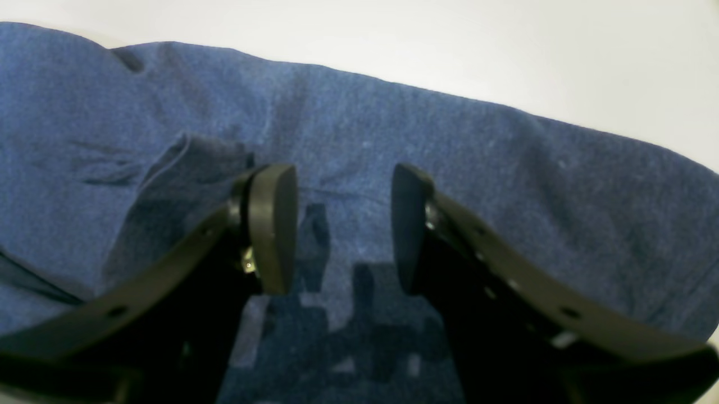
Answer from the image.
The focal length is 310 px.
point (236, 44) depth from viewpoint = 0.17 m
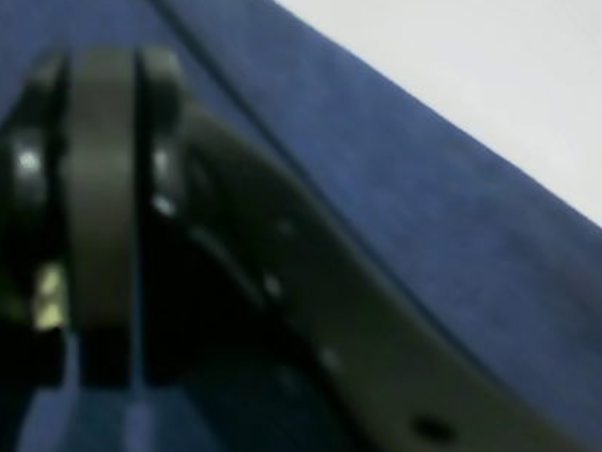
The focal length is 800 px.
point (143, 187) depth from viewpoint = 0.09 m
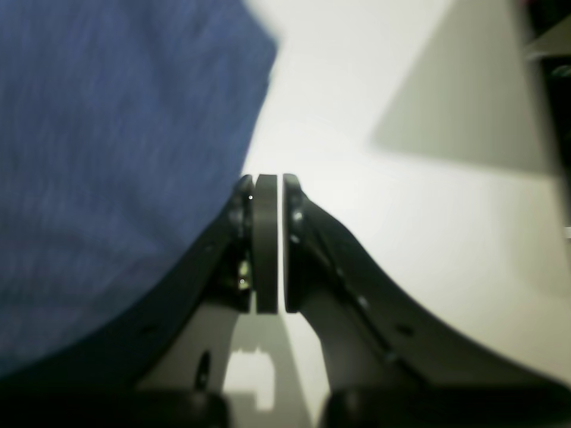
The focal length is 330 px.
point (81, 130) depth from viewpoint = 0.16 m
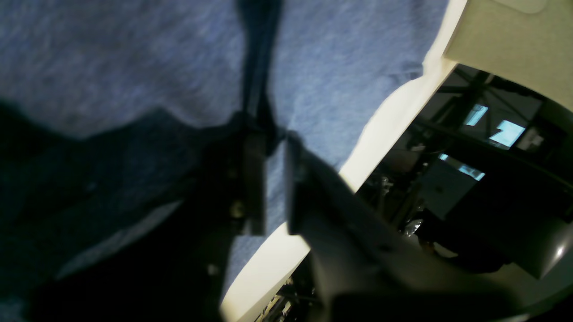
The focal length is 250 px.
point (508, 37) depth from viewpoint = 0.34 m
